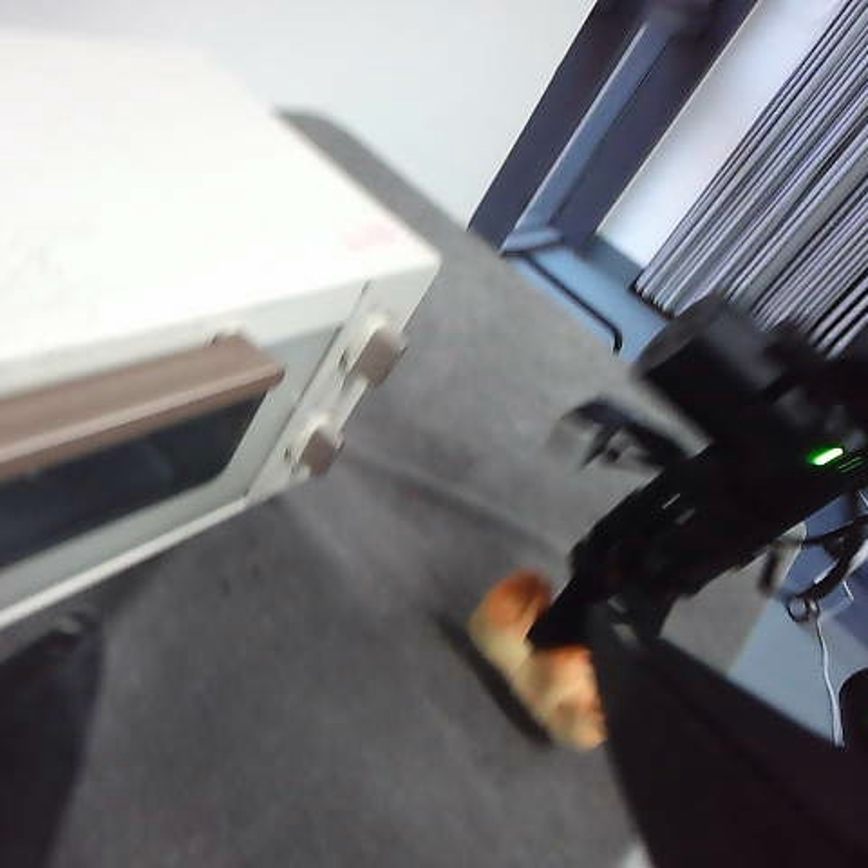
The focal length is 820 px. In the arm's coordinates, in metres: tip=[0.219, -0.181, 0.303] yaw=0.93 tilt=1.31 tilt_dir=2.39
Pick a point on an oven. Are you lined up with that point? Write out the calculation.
Oven: pixel (28, 217)
Going straight down, the gripper lands: below the image
Error right in the image ≈ -0.100 m
Error up in the image ≈ 0.199 m
Image right, in the arm's axes = (cos(yaw), sin(yaw)) = (cos(0.93), sin(0.93)) = (0.598, 0.802)
Image up, in the arm's axes = (-sin(yaw), cos(yaw)) = (-0.802, 0.598)
Move = error right · image right + error up · image up = -0.100 · (0.598, 0.802) + 0.199 · (-0.802, 0.598) = (-0.219, 0.039) m
Goal = tip + move = (0.219, -0.181) + (-0.219, 0.039) = (0.000, -0.142) m
Distance to move = √((-0.219)² + 0.039²) = 0.222 m
Lined up (within 0.02 m)? 0.222 ≥ 0.02, so no
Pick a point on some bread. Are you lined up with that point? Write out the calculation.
Bread: pixel (541, 657)
Going straight down, the gripper lands: below the image
Error right in the image ≈ 0.209 m
Error up in the image ≈ 0.220 m
Image right, in the arm's axes = (cos(yaw), sin(yaw)) = (cos(0.93), sin(0.93)) = (0.598, 0.802)
Image up, in the arm's axes = (-sin(yaw), cos(yaw)) = (-0.802, 0.598)
Move = error right · image right + error up · image up = 0.209 · (0.598, 0.802) + 0.220 · (-0.802, 0.598) = (-0.051, 0.299) m
Goal = tip + move = (0.219, -0.181) + (-0.051, 0.299) = (0.168, 0.118) m
Distance to move = √((-0.051)² + 0.299²) = 0.303 m
Lined up (within 0.02 m)? 0.303 ≥ 0.02, so no
